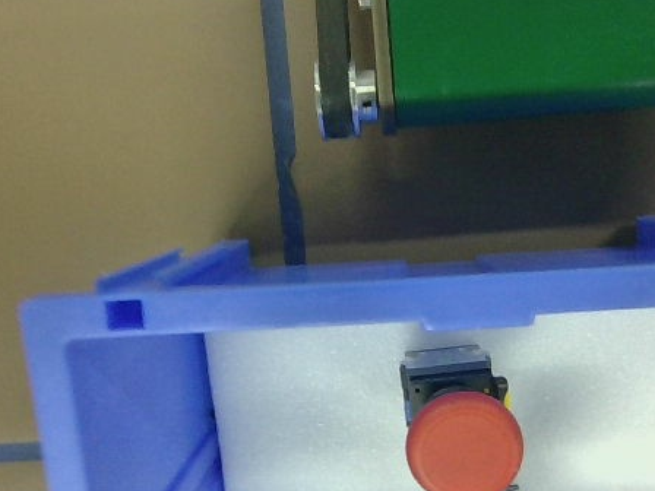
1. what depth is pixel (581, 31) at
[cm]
22.5
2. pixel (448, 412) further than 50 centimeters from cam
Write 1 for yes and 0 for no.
0
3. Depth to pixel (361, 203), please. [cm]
31.0
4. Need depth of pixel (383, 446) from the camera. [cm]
29.3
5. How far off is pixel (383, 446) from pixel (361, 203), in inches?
4.3
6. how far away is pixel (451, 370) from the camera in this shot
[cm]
27.0
